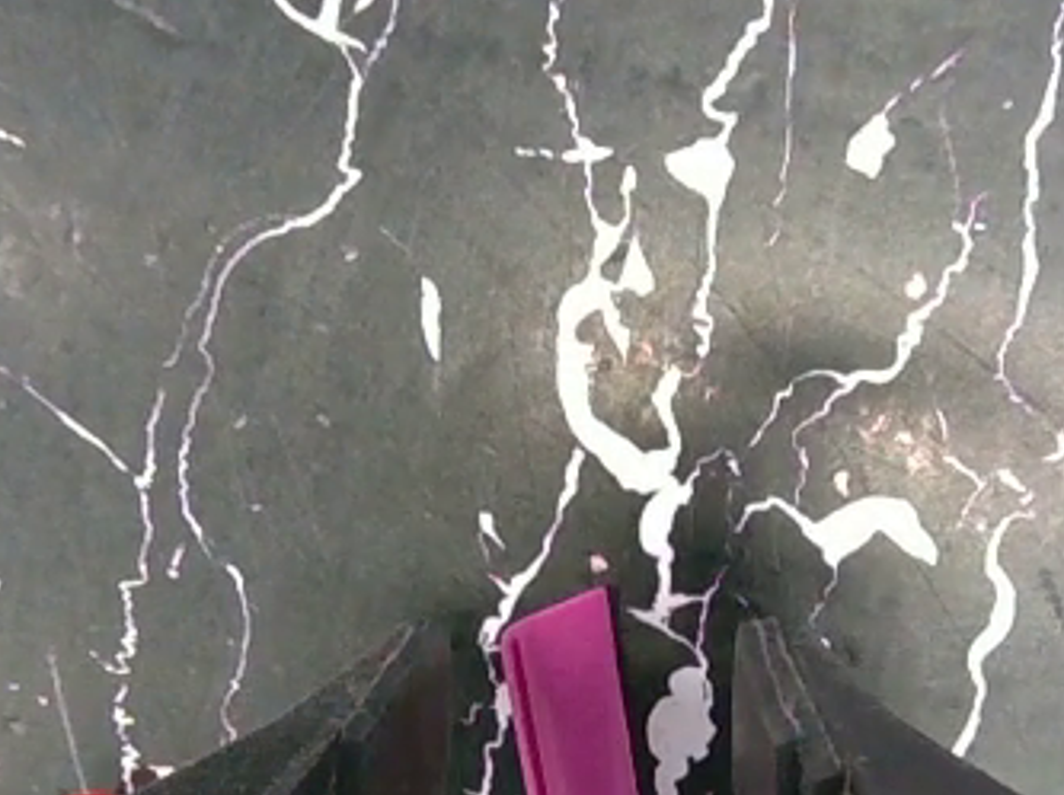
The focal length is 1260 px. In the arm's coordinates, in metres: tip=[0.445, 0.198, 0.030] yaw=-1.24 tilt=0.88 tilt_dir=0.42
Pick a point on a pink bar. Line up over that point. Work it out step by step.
Pink bar: pixel (560, 649)
Where the gripper would land: (592, 638)
Error right in the image ≈ -0.005 m
Error up in the image ≈ -0.002 m
Image right, in the arm's axes = (cos(yaw), sin(yaw)) = (cos(-1.24), sin(-1.24)) = (0.325, -0.946)
Image up, in the arm's axes = (-sin(yaw), cos(yaw)) = (0.946, 0.325)
Move = error right × image right + error up × image up = -0.005 × (0.325, -0.946) + (-0.002) × (0.946, 0.325) = (-0.004, 0.004) m
New position = tip + move = (0.445, 0.198) + (-0.004, 0.004) = (0.441, 0.202) m
Distance to move = √((-0.004)² + 0.004²) = 0.006 m
Already lined up (within 0.02 m)? 0.006 < 0.02, so yes
